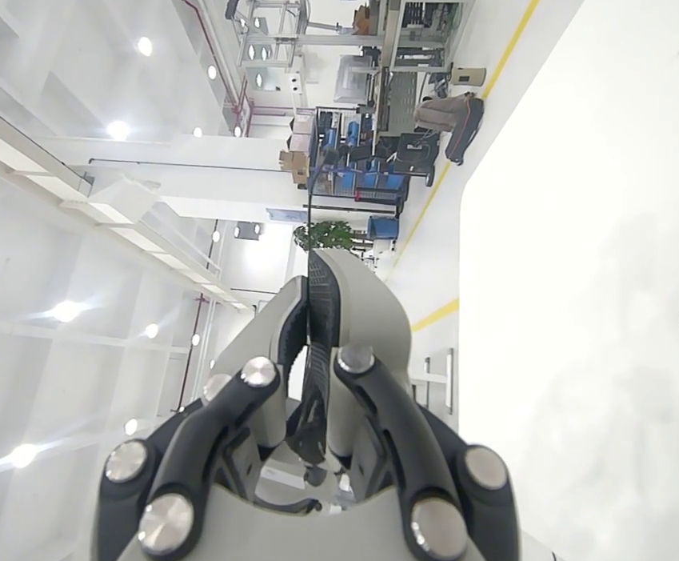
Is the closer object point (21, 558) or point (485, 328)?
point (485, 328)

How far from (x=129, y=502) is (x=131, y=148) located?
5.479 metres

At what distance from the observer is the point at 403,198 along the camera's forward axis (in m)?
5.743

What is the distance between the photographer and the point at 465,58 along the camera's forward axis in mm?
3806

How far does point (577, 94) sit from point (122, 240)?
6.158 meters

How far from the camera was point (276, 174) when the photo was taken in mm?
4864

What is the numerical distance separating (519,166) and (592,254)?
0.747 ft

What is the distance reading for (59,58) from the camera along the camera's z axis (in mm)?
4058

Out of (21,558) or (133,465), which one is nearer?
(133,465)

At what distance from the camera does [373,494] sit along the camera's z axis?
89 millimetres

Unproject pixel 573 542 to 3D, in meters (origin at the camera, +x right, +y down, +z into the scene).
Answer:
(0.216, 0.245, 0.364)

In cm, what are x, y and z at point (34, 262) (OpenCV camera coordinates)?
(-389.3, -22.7, 415.5)

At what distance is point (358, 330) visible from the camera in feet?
0.372

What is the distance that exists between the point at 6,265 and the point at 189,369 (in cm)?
397.3

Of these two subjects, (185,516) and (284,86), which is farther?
(284,86)

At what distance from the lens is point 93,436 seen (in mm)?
5036

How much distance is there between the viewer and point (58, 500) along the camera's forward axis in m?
4.547
